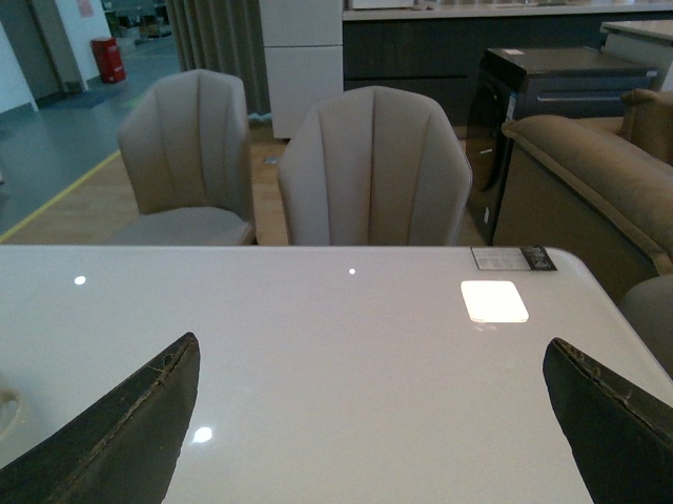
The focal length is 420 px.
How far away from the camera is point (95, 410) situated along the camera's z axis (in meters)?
0.073

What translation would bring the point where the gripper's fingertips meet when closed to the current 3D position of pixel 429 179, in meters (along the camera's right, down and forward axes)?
(0.209, -0.206, 0.880)

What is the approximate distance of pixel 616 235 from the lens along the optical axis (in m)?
1.115

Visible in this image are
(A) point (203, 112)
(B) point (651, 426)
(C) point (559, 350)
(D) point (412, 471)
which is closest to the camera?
(B) point (651, 426)

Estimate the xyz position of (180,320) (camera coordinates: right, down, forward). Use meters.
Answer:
(-0.246, 0.100, 0.656)

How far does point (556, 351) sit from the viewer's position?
9.6 cm

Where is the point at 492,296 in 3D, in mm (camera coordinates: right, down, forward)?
(259, 66, 694)

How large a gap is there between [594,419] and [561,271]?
0.760 metres

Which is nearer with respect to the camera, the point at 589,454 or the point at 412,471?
the point at 589,454

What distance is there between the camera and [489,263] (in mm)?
787

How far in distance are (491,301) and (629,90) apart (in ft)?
4.994

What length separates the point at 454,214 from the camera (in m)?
0.952

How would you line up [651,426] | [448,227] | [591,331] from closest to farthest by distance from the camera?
[651,426] < [591,331] < [448,227]

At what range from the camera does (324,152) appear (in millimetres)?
1001

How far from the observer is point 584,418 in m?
0.085

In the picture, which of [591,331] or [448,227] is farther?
[448,227]

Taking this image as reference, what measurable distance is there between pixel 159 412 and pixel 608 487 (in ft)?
0.285

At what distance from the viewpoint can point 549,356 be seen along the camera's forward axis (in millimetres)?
99

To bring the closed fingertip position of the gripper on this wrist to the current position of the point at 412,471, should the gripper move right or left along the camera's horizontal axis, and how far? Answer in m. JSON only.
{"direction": "right", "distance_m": 0.074}

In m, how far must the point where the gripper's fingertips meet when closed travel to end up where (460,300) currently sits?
0.618

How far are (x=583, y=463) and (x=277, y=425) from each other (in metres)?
0.455

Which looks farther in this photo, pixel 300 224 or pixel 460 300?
pixel 300 224

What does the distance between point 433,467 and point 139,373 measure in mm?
447

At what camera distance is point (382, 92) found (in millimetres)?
990

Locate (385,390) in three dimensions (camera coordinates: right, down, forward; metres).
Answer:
(0.062, 0.172, 0.538)

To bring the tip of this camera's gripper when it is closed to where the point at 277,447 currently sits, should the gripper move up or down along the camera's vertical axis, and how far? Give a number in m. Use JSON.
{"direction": "down", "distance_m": 0.194}

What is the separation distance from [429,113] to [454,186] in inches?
7.44
